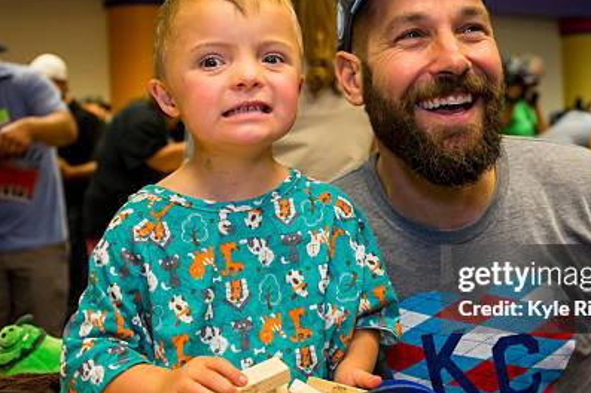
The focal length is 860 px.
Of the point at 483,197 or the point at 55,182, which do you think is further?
the point at 55,182

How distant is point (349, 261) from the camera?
82 cm

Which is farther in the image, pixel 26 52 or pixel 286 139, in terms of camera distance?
pixel 286 139

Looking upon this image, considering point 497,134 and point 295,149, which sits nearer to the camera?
point 497,134

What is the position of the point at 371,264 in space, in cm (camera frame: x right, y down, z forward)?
(7, 7, 83)

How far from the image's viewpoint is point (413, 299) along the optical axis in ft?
3.11

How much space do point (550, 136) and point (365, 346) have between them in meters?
1.10

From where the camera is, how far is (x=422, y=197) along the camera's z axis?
0.99 m

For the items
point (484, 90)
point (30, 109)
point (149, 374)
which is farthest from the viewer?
point (30, 109)

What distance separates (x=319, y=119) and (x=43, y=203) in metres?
0.62

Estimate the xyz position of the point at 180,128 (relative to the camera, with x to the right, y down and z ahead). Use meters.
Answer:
(-0.17, -0.10, 1.33)

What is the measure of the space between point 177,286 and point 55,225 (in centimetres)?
59

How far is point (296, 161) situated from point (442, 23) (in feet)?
2.36

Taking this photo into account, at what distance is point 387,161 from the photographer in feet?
3.35

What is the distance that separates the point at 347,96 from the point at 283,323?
0.38 metres

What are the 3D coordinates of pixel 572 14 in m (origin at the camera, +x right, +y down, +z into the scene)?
(0.48, -0.31, 1.45)

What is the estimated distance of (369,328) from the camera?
2.68 ft

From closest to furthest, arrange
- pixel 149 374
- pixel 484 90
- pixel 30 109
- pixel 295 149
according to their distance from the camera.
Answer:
1. pixel 149 374
2. pixel 484 90
3. pixel 30 109
4. pixel 295 149

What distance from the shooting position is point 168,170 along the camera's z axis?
1.27 metres

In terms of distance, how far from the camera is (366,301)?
0.82m

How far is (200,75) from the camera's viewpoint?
0.77 m

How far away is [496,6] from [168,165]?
630 millimetres

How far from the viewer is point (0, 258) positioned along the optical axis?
125 centimetres
